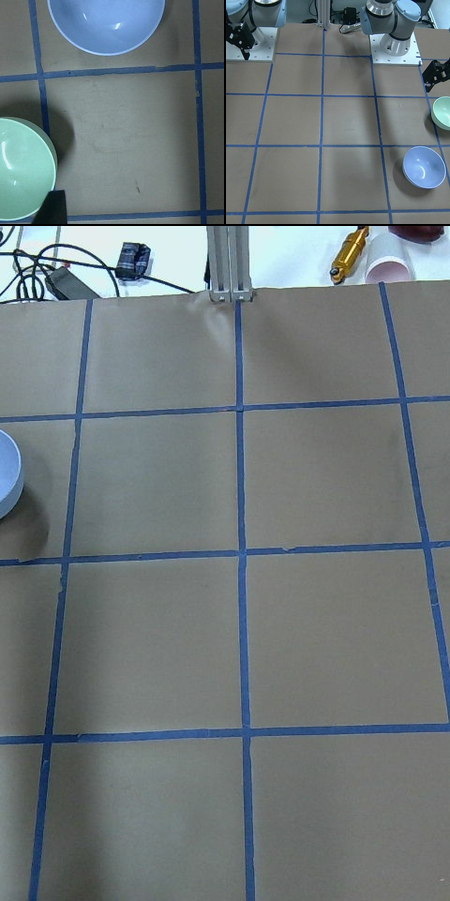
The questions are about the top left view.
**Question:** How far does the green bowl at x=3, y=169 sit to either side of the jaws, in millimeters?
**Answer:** left by 226 mm

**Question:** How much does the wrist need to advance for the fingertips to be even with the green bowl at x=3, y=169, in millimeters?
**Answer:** 335 mm

